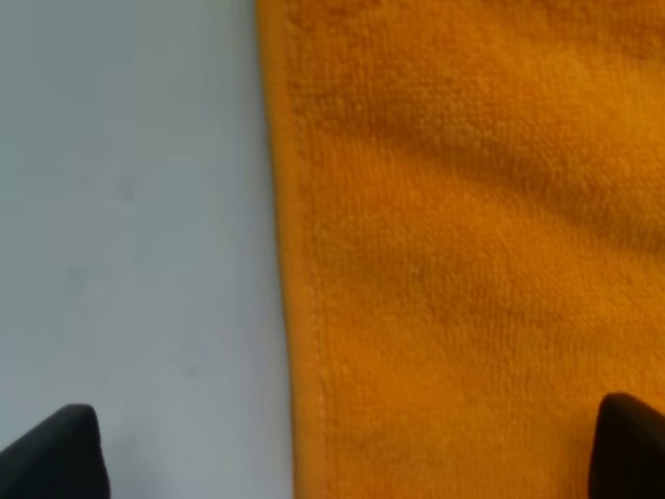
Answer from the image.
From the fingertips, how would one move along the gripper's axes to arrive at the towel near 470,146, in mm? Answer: 24 to the right, 46 up and 19 forward
